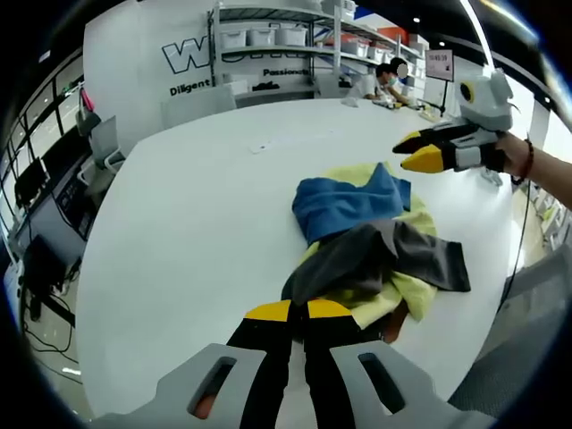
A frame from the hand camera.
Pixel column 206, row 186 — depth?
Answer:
About 0.339 metres.
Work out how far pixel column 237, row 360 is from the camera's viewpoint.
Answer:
About 0.050 metres.
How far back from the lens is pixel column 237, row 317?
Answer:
About 0.171 metres.
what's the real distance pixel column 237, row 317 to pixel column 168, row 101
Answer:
About 1.135 metres.
